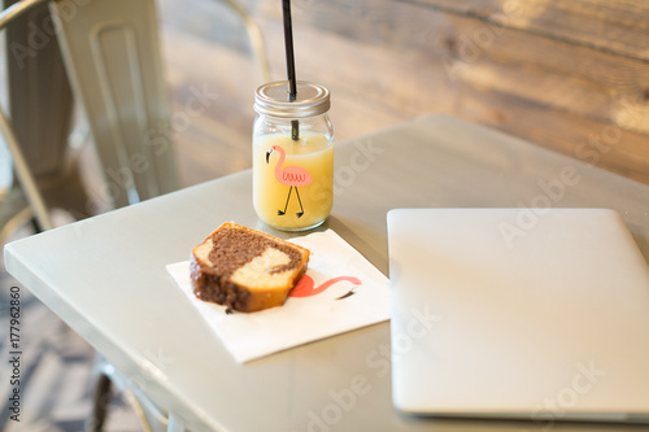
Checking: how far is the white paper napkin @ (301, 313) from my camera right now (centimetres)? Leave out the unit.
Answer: 86.6
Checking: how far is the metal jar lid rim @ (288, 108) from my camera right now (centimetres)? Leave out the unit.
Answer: 93.2
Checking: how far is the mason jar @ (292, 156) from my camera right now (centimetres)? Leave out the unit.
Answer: 96.3
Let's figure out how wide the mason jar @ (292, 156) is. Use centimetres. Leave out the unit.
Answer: 7.7
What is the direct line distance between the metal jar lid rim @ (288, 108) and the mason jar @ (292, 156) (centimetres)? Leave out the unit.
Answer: 5.3
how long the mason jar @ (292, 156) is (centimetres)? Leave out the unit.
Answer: 14.4
